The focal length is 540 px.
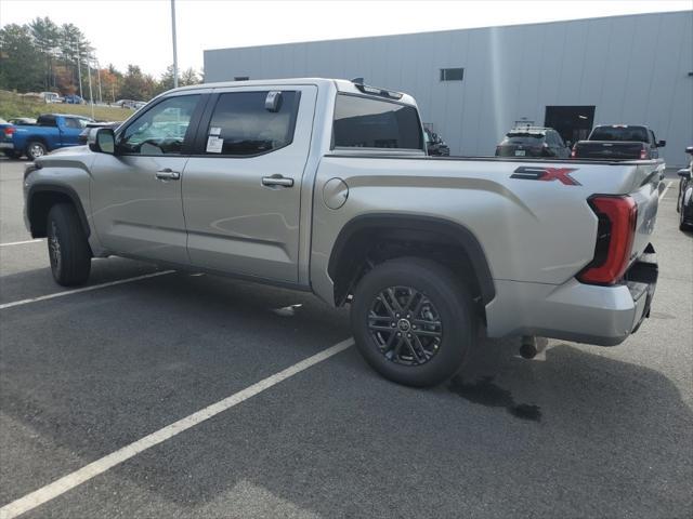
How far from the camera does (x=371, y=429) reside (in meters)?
2.90

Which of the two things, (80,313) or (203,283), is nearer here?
(80,313)

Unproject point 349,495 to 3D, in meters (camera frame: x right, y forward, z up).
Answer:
(0.01, 2.36, -1.04)

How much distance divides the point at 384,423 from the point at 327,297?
102 centimetres

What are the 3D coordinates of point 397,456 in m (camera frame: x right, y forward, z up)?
(0.25, 2.65, -0.97)

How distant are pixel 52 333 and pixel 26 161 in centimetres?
2003

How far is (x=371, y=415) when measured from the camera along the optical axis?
306 centimetres

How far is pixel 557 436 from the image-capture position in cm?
288

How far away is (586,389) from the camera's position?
3436mm

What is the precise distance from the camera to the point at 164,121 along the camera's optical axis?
15.0 ft

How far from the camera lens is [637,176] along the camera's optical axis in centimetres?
273

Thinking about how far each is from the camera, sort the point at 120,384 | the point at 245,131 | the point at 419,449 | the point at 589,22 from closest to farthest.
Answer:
1. the point at 419,449
2. the point at 120,384
3. the point at 245,131
4. the point at 589,22

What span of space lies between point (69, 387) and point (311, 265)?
168 centimetres

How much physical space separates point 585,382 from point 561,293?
3.50ft

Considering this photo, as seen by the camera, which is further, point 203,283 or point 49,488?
point 203,283

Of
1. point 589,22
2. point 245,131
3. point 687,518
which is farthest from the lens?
point 589,22

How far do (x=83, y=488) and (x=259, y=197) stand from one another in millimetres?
2097

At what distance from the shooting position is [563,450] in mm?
2746

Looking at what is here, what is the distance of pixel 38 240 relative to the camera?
770 centimetres

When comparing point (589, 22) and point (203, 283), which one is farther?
point (589, 22)

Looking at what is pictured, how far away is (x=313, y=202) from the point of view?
3.54 meters

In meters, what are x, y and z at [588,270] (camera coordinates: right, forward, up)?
(1.23, 2.74, -0.06)

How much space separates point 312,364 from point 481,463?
1.48m
